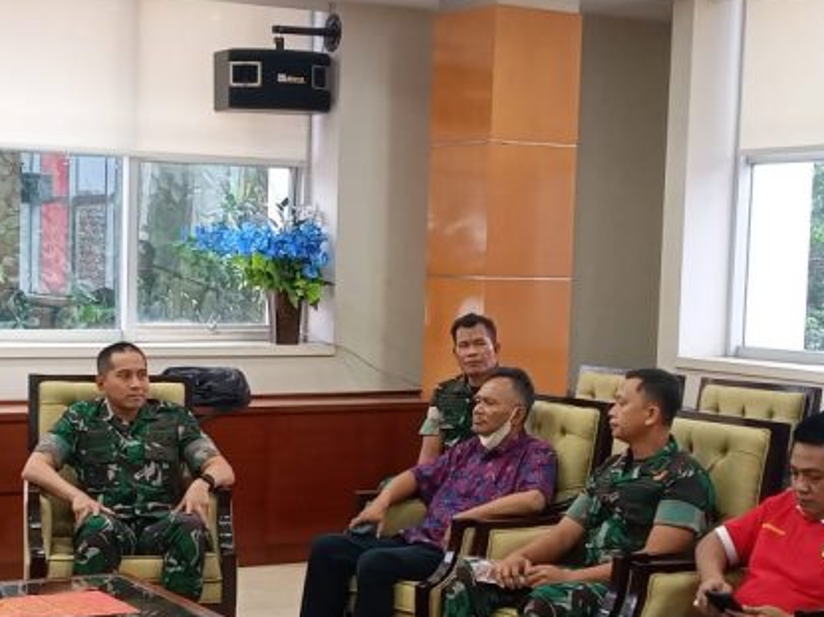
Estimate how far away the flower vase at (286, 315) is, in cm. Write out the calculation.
Endpoints: (284, 291), (287, 345)
Real span ~ 26.7 cm
Span in the image = sqrt((287 - 284)**2 + (345 - 291)**2) = 54 px
Focal length ~ 1590 px
Distance from the camera = focal length * real span / span in the image = 1590 * 26.7 / 54 = 786.2 cm
